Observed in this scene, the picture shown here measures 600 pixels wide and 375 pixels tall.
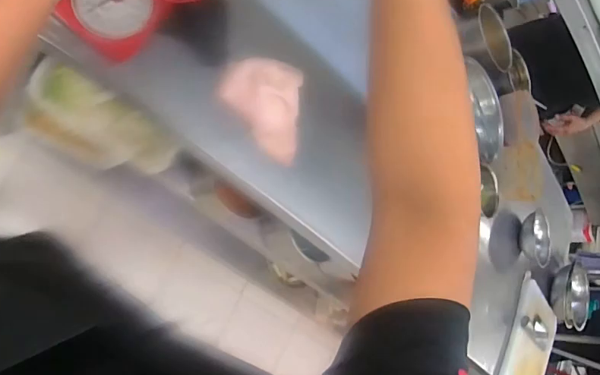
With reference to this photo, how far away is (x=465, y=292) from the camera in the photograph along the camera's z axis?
0.324 meters

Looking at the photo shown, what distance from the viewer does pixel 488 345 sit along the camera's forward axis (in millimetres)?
1191

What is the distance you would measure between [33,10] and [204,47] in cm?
37.0

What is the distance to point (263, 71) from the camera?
687mm

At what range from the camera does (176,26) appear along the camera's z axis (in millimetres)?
595

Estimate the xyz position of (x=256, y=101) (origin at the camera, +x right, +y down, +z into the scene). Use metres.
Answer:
(-0.061, -0.124, 0.672)

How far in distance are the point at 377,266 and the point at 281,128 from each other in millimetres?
407

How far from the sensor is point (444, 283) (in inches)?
12.36

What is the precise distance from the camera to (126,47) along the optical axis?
559mm

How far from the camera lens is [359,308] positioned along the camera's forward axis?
31.7 centimetres

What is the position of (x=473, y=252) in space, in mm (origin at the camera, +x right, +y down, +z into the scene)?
(133, 45, 332)

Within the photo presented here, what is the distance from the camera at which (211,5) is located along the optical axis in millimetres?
639

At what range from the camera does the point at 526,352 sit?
1319mm

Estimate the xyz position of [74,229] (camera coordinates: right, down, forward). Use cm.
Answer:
(-66.2, 12.3, 126.2)
